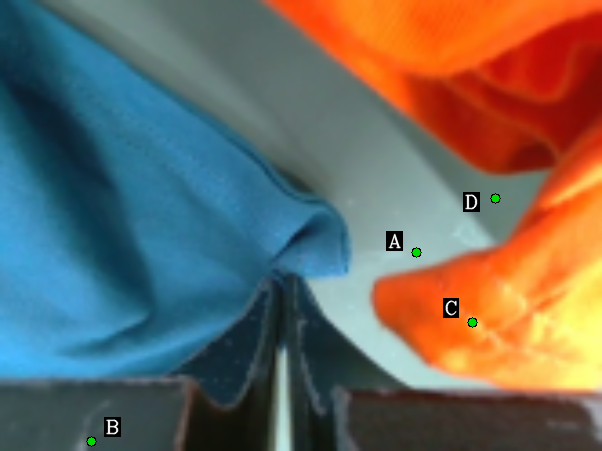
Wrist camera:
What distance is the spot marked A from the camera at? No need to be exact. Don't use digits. one hundred fifty-seven millimetres
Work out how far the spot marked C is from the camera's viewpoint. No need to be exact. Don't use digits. sixty millimetres
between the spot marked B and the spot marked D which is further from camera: the spot marked D
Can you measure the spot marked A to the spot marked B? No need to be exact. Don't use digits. one hundred thirty-six millimetres
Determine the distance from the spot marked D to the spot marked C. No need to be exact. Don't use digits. one hundred six millimetres
